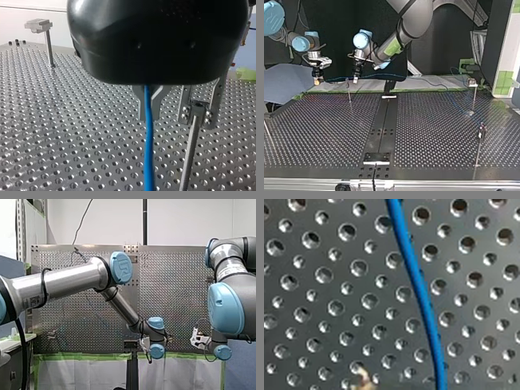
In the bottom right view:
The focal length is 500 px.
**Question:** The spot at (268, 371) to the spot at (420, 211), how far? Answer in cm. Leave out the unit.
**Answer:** 13.5

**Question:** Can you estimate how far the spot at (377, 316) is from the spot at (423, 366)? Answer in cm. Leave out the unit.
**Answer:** 4.1

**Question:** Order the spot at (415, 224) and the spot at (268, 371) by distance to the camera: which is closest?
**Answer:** spot at (415, 224)

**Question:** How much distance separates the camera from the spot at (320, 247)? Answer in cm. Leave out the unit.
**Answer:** 27.4

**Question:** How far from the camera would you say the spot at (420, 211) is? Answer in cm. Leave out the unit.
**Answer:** 26.4

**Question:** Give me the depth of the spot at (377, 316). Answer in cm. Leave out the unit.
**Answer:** 28.5

